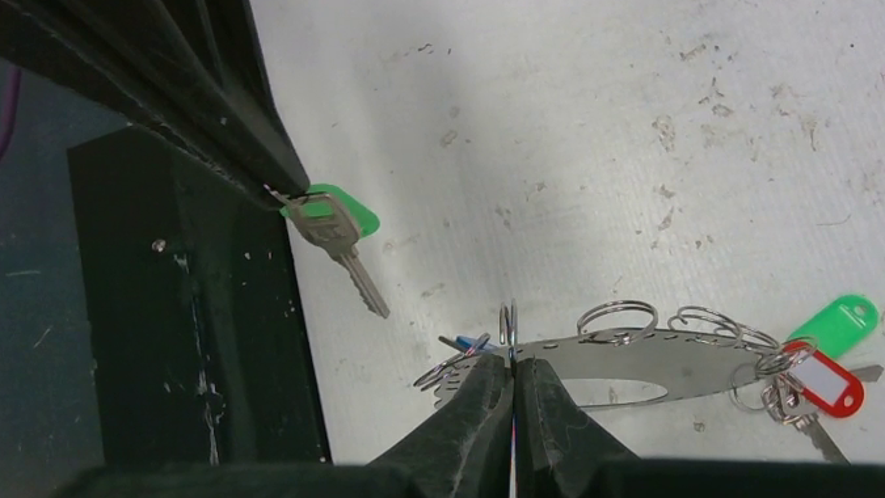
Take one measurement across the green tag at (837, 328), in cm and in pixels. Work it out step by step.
Real size ~ 2.3 cm
Opposite edges: (823, 309), (852, 348)
Size in pixels = sqrt((852 - 823)**2 + (348 - 309)**2) = 49 px
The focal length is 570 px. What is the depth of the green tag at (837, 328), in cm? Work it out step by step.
Depth = focal length * real size / size in pixels = 570 * 2.3 / 49 = 26.8 cm
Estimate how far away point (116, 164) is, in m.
0.362
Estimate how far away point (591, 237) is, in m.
0.310
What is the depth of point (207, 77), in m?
0.146
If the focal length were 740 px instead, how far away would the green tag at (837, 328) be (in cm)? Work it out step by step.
Depth = focal length * real size / size in pixels = 740 * 2.3 / 49 = 34.7 cm
